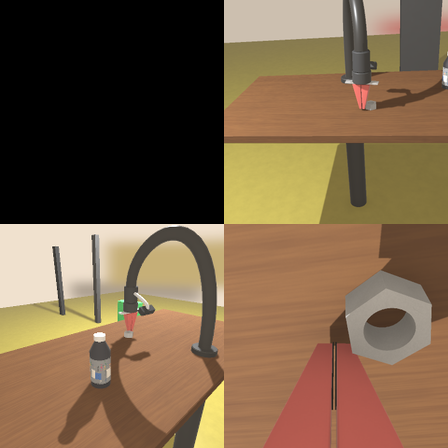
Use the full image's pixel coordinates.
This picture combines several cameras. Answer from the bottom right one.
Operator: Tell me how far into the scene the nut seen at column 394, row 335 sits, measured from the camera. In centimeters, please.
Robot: 14.1 centimeters
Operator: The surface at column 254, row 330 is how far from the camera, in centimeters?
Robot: 15.3 centimeters
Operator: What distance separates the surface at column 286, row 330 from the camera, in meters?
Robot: 0.153 meters
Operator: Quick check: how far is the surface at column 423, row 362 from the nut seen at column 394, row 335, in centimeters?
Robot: 3.6 centimeters
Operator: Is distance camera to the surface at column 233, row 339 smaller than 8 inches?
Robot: yes
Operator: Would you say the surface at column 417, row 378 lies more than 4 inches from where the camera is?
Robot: yes
